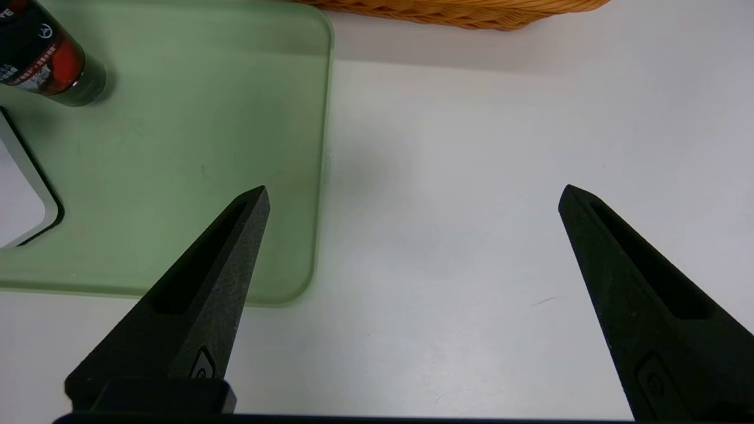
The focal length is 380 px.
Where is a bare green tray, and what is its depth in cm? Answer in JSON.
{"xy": [205, 127], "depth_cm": 34.0}
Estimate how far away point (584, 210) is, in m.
0.104
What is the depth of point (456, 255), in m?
0.335
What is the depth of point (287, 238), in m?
0.333
